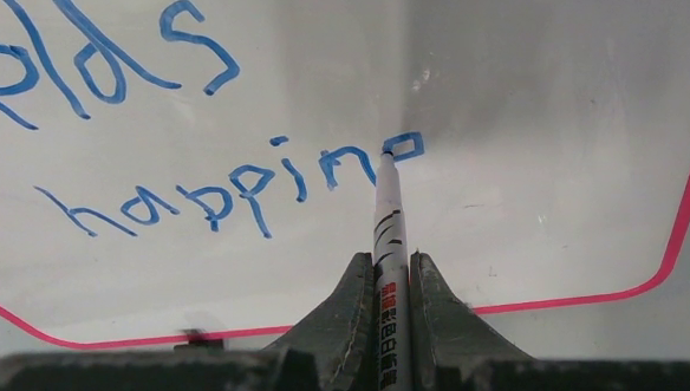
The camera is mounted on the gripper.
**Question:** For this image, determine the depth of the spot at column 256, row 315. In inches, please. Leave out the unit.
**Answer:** 11.1

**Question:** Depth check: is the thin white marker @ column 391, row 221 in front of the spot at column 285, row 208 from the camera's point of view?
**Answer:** Yes.

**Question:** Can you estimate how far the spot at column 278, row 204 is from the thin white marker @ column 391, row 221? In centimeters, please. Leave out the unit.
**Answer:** 7.8

